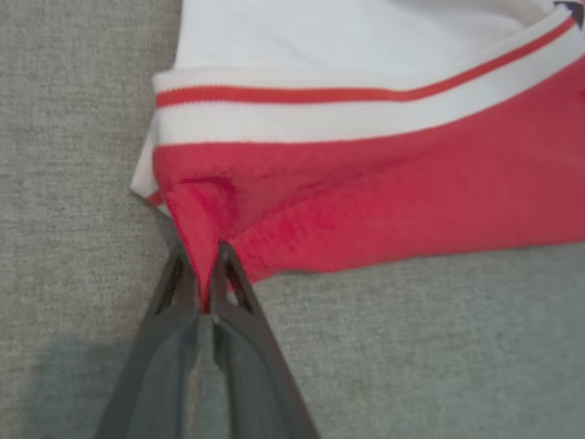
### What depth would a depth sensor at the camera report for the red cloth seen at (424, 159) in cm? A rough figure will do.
approximately 13 cm

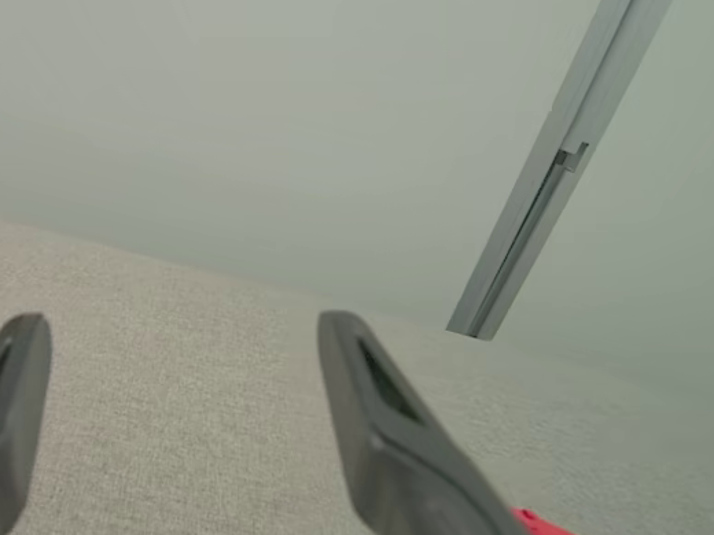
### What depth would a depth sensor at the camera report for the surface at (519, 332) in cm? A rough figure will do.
approximately 92 cm

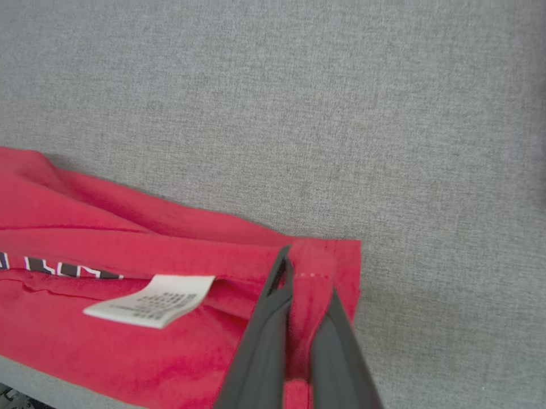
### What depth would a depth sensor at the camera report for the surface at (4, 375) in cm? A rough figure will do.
approximately 20 cm

